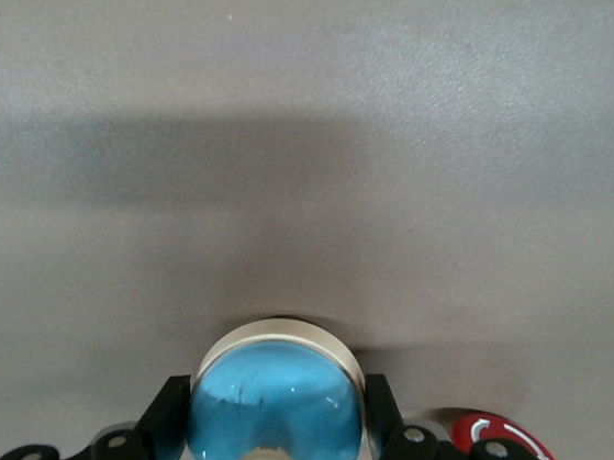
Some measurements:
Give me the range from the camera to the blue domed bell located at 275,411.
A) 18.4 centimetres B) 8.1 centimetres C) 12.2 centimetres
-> C
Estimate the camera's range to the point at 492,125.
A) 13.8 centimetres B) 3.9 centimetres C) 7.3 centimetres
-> A
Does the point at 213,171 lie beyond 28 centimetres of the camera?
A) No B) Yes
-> A
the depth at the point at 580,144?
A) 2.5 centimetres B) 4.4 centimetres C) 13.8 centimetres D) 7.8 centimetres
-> C
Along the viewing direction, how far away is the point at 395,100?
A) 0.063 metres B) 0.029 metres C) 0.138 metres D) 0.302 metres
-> C
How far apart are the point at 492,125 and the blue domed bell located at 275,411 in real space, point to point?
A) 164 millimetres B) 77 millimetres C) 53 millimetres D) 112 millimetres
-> D
